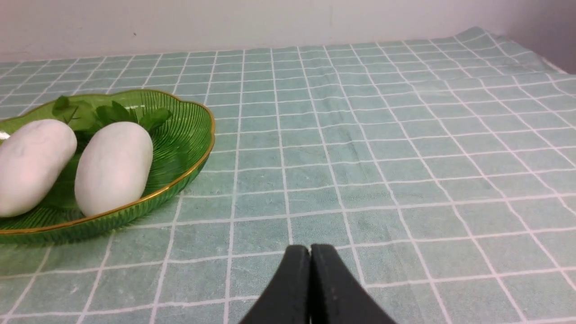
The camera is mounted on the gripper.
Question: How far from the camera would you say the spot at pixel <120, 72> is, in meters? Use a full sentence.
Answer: In this image, the depth of the spot at pixel <120, 72> is roughly 0.651m.

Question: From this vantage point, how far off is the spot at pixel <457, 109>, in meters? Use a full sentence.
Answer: In this image, the depth of the spot at pixel <457, 109> is roughly 0.509m.

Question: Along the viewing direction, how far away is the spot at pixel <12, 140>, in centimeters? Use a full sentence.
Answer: From the lens, the spot at pixel <12, 140> is about 36.9cm away.

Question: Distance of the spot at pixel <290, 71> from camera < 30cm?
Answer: no

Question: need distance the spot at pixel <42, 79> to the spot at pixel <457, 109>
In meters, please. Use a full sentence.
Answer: From the spot at pixel <42, 79> to the spot at pixel <457, 109> it is 0.611m.

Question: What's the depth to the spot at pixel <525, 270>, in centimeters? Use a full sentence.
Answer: The spot at pixel <525, 270> lies at roughly 29.5cm from the camera.

